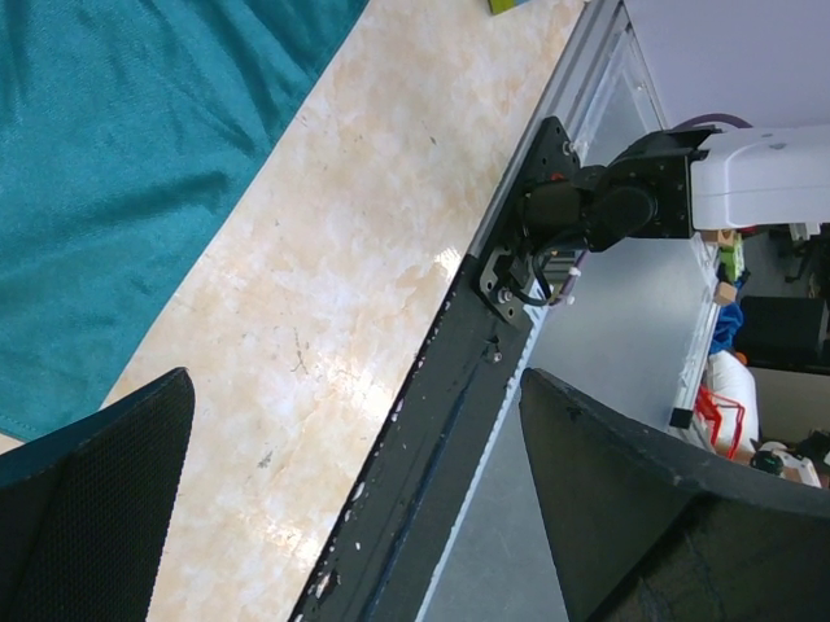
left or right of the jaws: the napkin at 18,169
Left.
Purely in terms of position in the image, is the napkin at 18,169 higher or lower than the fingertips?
Higher.
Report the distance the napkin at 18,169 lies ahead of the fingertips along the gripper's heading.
12.2 centimetres.
